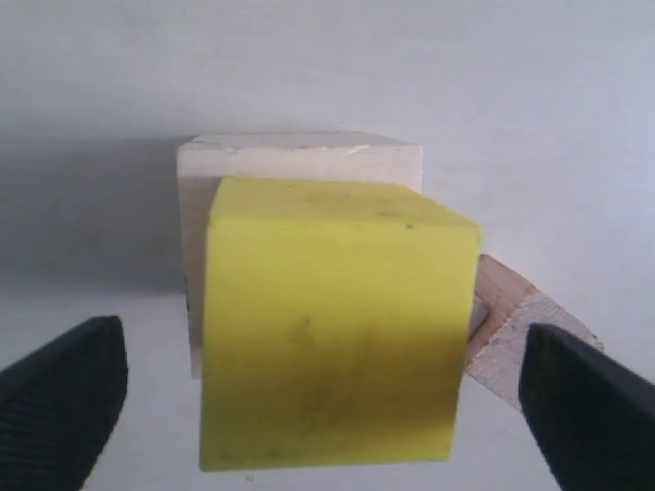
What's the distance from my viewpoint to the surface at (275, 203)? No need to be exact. 0.12 meters
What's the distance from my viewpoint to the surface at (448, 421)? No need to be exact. 0.11 meters
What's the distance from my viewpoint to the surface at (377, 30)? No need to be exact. 0.23 meters
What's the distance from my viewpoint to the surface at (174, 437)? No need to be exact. 0.26 meters
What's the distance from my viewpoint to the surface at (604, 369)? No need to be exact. 0.09 meters
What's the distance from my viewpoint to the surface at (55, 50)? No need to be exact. 0.21 meters
